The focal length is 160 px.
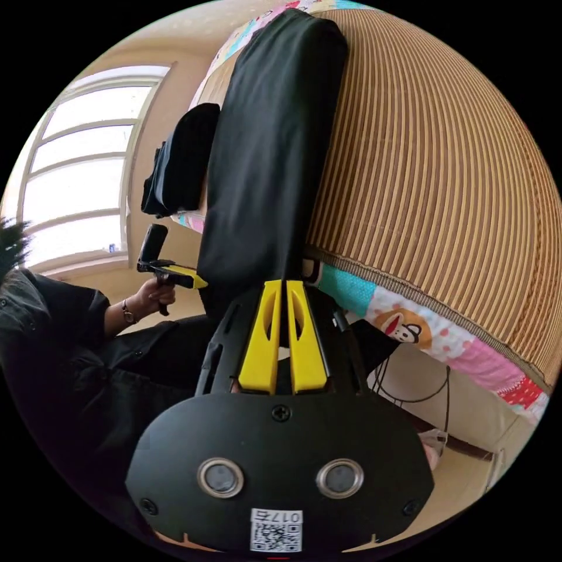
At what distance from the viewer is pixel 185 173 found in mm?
293

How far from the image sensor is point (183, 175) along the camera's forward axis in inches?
11.63

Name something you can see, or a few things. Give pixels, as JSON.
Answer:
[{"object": "striped mat", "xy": [433, 176]}, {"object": "black pants", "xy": [275, 140]}, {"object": "folded dark garment", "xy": [181, 164]}]
